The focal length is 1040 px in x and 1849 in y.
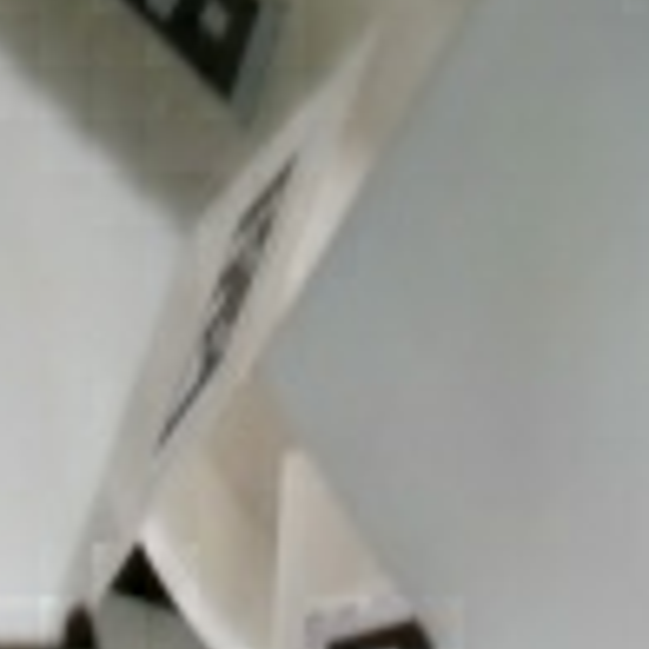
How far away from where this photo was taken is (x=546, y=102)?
0.075 metres

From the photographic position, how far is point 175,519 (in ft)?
0.567

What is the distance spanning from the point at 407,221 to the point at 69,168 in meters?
0.028

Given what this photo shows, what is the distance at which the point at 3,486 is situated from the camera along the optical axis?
95 mm

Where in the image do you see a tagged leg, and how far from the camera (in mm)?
(552, 294), 79 mm

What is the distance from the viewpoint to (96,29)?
0.098 metres

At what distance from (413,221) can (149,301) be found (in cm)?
2.4

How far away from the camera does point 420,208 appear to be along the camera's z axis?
0.257 feet

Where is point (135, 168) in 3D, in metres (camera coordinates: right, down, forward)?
(-0.015, -0.007, 0.089)

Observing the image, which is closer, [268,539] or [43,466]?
[43,466]

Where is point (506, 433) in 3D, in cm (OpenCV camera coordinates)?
(1.4, 0.5, 8.2)

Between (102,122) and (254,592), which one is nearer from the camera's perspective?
(102,122)

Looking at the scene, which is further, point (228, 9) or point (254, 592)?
point (254, 592)

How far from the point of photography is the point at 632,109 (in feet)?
0.245

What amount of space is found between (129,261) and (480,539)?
32mm

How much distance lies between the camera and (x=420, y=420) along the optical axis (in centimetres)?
8.3

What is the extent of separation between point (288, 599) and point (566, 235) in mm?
84

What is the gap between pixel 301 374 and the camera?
8.3cm
